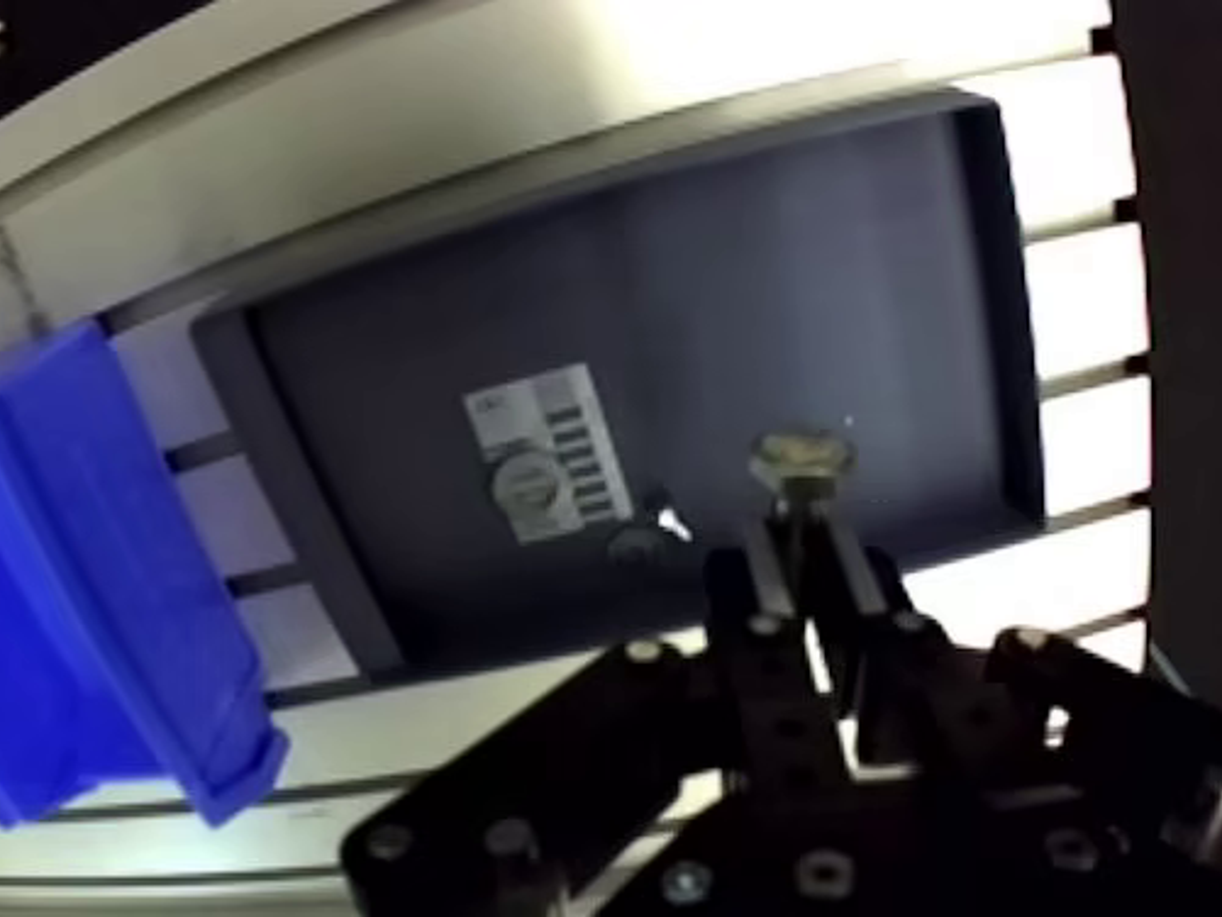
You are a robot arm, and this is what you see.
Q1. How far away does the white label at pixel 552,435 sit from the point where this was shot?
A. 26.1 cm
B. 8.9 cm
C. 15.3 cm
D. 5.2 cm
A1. A.

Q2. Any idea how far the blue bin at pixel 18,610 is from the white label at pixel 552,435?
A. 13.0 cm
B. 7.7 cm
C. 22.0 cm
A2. C.

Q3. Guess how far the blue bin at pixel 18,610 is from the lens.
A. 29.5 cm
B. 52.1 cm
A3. A.

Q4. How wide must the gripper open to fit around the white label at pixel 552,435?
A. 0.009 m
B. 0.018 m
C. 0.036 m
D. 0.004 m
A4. C.

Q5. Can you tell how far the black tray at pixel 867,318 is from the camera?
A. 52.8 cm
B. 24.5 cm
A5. B.

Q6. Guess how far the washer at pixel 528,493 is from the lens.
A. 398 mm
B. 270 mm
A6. B.

